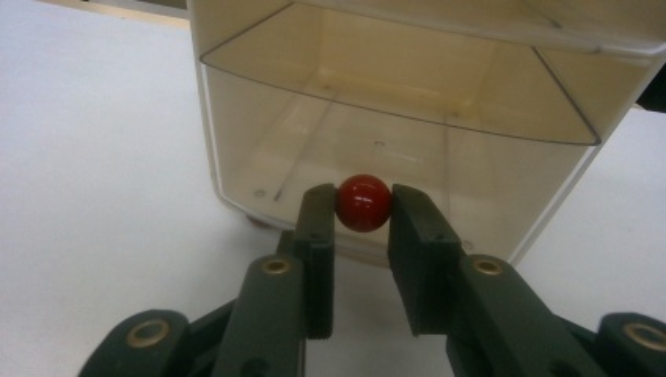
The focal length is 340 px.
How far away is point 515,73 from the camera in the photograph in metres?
0.180

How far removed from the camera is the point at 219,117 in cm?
12.5

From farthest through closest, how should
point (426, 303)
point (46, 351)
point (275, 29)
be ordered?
point (275, 29)
point (46, 351)
point (426, 303)

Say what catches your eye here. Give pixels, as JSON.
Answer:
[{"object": "clear bottom drawer", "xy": [393, 157]}]

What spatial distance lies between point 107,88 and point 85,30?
13.6cm

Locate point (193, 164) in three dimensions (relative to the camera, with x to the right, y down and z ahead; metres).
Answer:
(-0.080, -0.014, 0.196)

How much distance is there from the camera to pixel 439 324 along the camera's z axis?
7.5 centimetres

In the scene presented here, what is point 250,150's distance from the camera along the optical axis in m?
0.168

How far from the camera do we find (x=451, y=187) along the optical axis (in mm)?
176

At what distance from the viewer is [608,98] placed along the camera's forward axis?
0.097 meters

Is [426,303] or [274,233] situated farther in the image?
[274,233]

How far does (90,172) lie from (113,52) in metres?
0.176

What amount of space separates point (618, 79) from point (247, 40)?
0.404 feet

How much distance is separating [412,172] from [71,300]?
0.160 meters

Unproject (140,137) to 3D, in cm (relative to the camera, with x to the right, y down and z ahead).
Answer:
(-11.9, -3.2, 21.0)

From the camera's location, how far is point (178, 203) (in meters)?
0.172

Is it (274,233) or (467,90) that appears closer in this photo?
(274,233)

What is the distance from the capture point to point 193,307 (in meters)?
0.131
